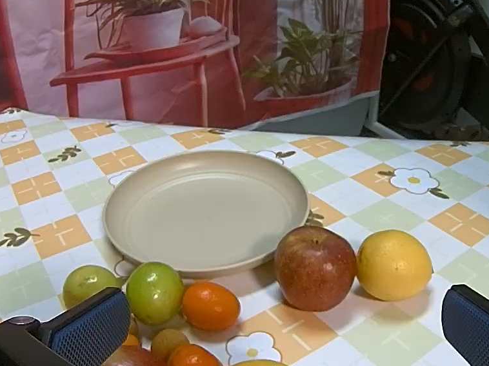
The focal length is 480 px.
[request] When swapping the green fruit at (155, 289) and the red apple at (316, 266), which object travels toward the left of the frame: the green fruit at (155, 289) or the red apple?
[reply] The red apple.
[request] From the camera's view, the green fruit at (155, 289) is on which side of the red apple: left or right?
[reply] Left.
